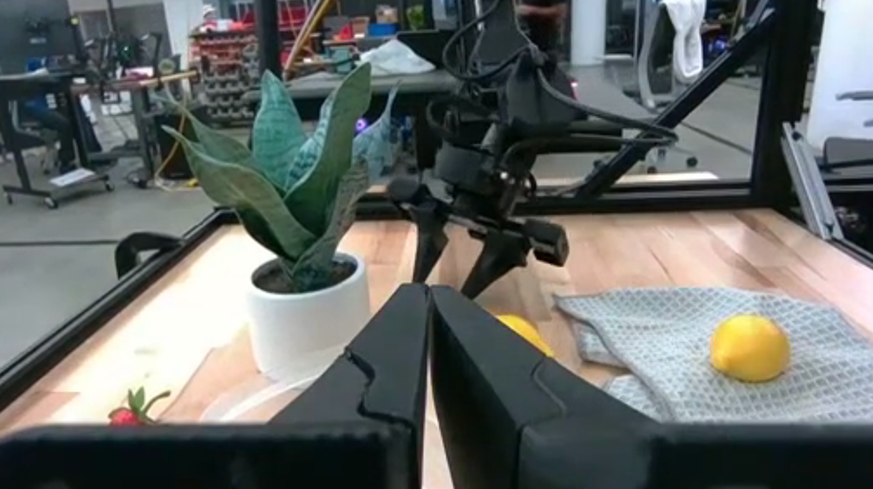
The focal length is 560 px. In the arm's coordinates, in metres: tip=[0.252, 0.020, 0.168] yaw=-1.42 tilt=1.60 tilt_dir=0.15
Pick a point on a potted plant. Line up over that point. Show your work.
Potted plant: at (290, 184)
Spot straight below the gripper: below the image
Offset right in the image ≈ -0.077 m
Offset up in the image ≈ 0.292 m
Image right, in the arm's axes = (cos(yaw), sin(yaw)) = (cos(-1.42), sin(-1.42)) = (0.150, -0.989)
Image up, in the arm's axes = (-sin(yaw), cos(yaw)) = (0.989, 0.150)
Move = offset right × image right + offset up × image up = -0.077 × (0.150, -0.989) + 0.292 × (0.989, 0.150) = (0.277, 0.120) m
Target = tip + move = (0.252, 0.020) + (0.277, 0.120) = (0.529, 0.140) m
Length of the move = √(0.277² + 0.120²) = 0.302 m
Lined up to begin with (within 0.02 m)? 0.302 ≥ 0.02, so no
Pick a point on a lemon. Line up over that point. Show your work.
Lemon: at (748, 344)
Spot straight below the gripper: below the image
Offset right in the image ≈ 0.213 m
Offset up in the image ≈ 0.213 m
Image right, in the arm's axes = (cos(yaw), sin(yaw)) = (cos(-1.42), sin(-1.42)) = (0.150, -0.989)
Image up, in the arm's axes = (-sin(yaw), cos(yaw)) = (0.989, 0.150)
Move = offset right × image right + offset up × image up = 0.213 × (0.150, -0.989) + 0.213 × (0.989, 0.150) = (0.243, -0.179) m
Target = tip + move = (0.252, 0.020) + (0.243, -0.179) = (0.495, -0.159) m
Length of the move = √(0.243² + (-0.179)²) = 0.302 m
Lined up to begin with (within 0.02 m)? 0.302 ≥ 0.02, so no
